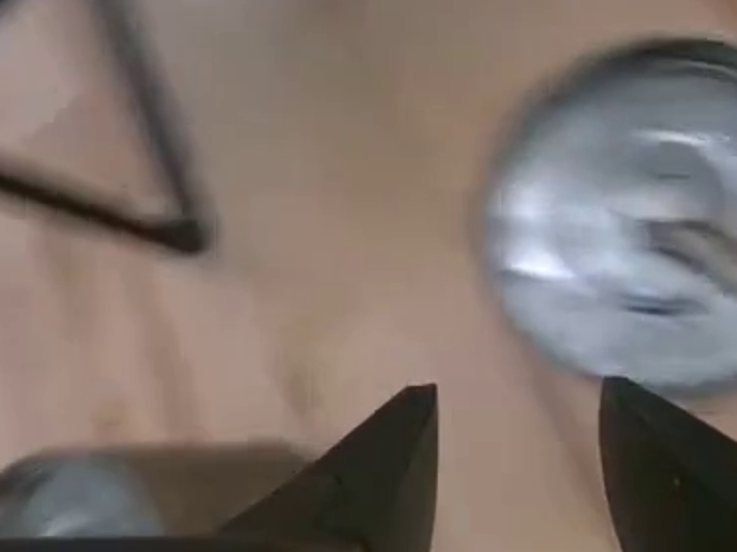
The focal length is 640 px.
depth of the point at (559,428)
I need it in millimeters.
Looks like 206 millimeters.

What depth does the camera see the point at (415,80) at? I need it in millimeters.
261 millimeters.

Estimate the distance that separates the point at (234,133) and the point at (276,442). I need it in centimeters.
I'd say 13.6 centimeters.

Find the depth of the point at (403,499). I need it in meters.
Its depth is about 0.070 meters.

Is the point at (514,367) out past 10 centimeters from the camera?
yep

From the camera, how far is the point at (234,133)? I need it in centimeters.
29.7 centimeters, roughly.

